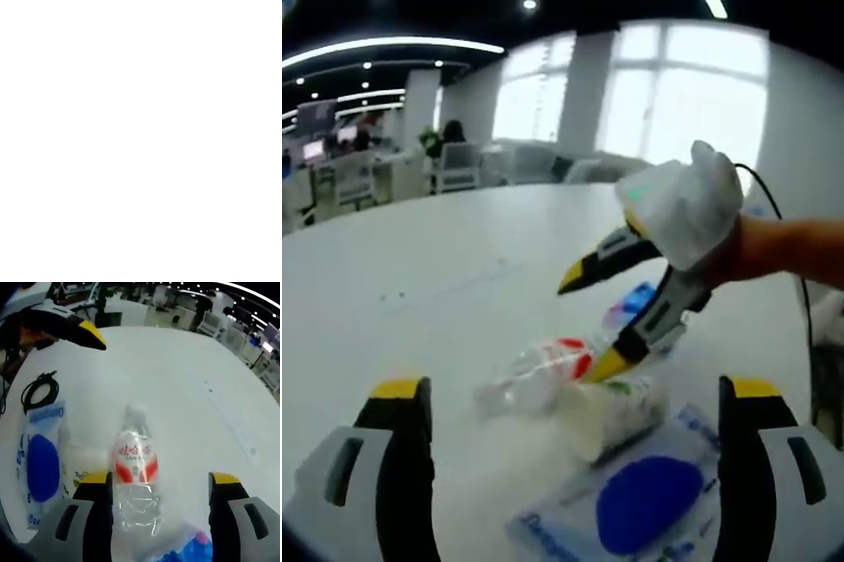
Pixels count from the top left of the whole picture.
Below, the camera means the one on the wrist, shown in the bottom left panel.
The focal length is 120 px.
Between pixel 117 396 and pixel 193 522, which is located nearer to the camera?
pixel 193 522

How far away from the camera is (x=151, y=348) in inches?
14.52

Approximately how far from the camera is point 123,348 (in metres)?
0.35

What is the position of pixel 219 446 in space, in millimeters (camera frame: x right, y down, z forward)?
(151, 49, 200)

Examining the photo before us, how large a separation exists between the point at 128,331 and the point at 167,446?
517 millimetres

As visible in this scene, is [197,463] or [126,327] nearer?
[197,463]

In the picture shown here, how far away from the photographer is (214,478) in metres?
0.08

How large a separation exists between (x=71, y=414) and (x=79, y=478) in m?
0.12

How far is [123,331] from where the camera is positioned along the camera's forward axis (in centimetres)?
44.7

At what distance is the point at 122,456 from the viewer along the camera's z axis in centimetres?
12.9

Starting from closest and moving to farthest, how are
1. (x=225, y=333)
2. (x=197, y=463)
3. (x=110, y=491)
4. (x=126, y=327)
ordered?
(x=110, y=491) → (x=197, y=463) → (x=126, y=327) → (x=225, y=333)

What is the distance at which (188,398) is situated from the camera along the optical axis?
256 mm

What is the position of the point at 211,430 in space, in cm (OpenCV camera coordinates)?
(14.2, 1.8, 21.8)

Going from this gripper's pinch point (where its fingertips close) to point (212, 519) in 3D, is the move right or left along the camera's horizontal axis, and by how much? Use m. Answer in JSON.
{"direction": "right", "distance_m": 0.018}

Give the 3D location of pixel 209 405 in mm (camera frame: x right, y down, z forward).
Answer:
(161, -38, 254)

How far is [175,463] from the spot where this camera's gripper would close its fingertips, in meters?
0.06

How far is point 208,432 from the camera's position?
8.43 inches

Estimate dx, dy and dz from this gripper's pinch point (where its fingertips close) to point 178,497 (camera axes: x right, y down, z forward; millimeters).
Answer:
(21, 58, 25)

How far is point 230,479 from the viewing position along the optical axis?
0.07m

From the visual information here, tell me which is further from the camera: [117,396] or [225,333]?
[225,333]

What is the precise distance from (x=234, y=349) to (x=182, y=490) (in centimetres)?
301.5

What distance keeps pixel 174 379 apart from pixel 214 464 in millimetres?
218

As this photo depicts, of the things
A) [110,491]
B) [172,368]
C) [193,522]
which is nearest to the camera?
[110,491]

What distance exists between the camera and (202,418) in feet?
0.76

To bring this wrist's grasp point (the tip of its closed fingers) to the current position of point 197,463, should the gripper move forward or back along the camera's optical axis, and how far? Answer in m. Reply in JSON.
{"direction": "forward", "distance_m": 0.055}

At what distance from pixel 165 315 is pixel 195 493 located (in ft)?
17.42

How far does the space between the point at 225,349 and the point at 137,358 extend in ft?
2.39
